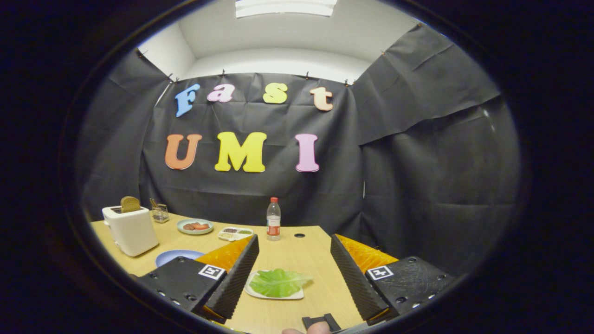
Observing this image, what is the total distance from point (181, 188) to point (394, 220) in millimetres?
1413

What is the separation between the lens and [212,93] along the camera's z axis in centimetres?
95.3

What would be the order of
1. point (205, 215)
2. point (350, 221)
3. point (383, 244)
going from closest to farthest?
point (383, 244) → point (205, 215) → point (350, 221)

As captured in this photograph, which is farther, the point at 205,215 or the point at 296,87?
the point at 296,87

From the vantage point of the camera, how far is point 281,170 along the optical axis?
1.021 meters

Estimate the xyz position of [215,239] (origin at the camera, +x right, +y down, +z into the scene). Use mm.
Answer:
(-391, 364, 519)

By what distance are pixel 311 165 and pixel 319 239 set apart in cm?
59.1

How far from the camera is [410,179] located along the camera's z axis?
622 millimetres

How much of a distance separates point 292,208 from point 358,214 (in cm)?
50.6

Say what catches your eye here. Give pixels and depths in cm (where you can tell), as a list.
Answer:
- small wire rack (160, 213)
- white toaster (131, 229)
- white tray (294, 296)
- blue plate (168, 257)
- bottle (273, 219): 62.0 cm
- light wooden table (297, 259): 43.7 cm

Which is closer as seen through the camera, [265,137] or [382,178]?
[382,178]

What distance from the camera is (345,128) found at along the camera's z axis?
1115mm

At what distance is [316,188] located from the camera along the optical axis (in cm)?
106.2

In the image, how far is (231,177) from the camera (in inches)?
37.01

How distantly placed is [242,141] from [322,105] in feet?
2.332

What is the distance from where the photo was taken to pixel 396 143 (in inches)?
28.86

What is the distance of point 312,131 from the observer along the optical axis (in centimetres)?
108.9

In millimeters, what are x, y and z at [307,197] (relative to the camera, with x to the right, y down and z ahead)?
(46, 227, 1045)
